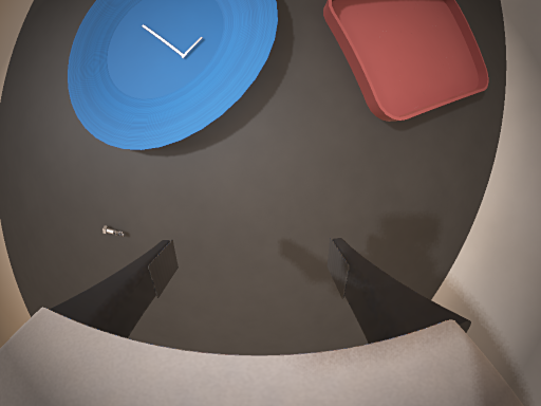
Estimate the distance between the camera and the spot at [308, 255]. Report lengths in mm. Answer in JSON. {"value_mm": 227}
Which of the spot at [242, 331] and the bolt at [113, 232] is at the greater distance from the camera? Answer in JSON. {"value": "spot at [242, 331]"}
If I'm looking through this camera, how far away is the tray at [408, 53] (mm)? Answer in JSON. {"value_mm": 164}
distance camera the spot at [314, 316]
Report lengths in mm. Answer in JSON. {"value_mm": 254}
